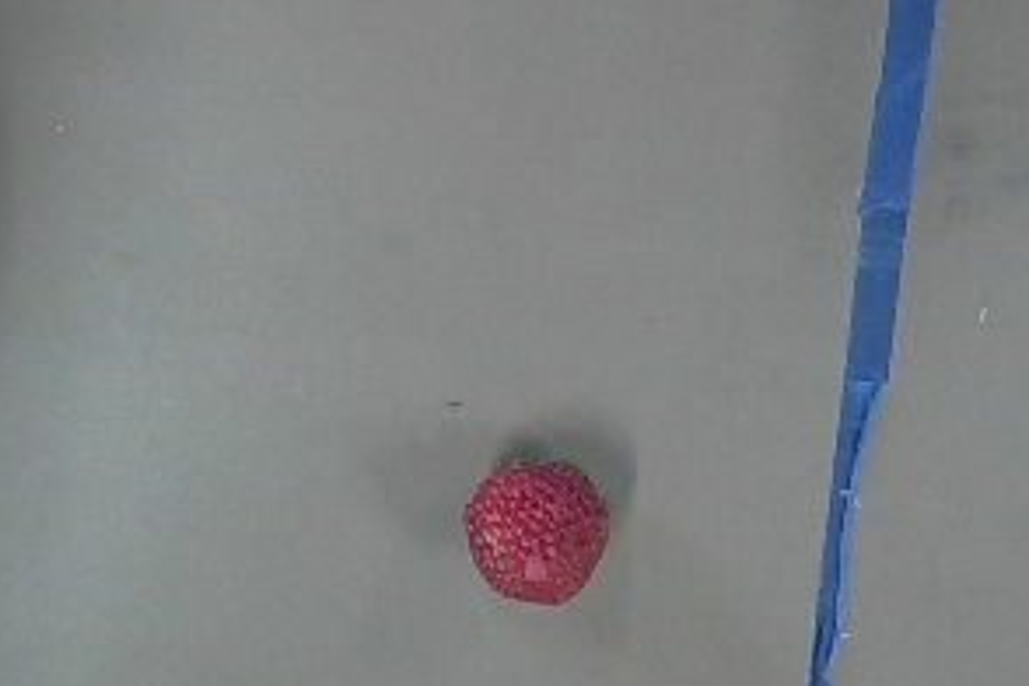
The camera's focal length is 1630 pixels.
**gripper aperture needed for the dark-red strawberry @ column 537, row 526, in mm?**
30 mm

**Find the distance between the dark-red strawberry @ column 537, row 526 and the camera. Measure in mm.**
343 mm

